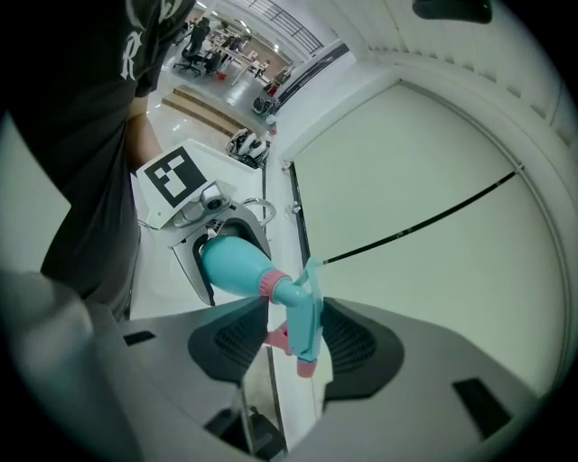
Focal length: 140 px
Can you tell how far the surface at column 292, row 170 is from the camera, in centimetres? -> 210
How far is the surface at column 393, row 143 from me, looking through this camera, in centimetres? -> 100
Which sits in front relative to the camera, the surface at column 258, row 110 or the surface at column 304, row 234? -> surface at column 304, row 234
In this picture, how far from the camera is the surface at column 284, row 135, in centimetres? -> 227
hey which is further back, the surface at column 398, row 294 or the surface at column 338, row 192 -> surface at column 338, row 192
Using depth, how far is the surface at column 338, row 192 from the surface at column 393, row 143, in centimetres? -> 76
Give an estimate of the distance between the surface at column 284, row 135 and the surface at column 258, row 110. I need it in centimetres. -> 142
